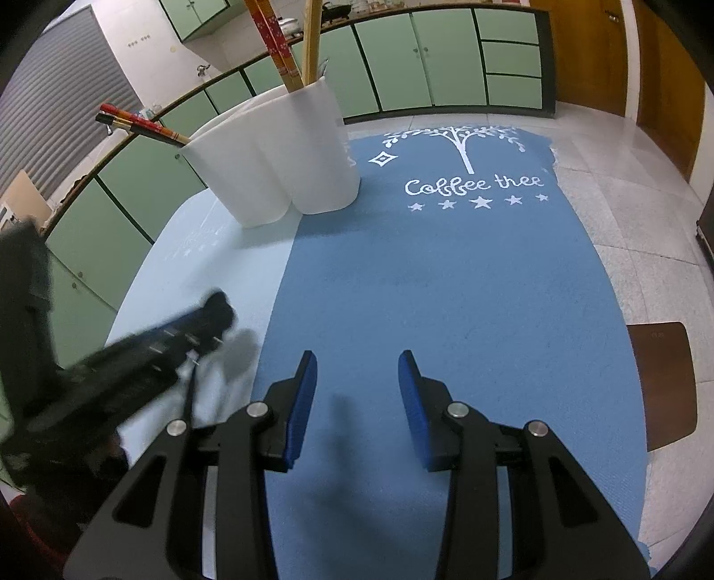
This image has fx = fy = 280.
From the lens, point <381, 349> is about 16.1 cm away.
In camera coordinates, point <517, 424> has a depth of 11.2 cm.
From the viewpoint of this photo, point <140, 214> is 108.4 cm away.
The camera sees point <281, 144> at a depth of 19.2 cm.
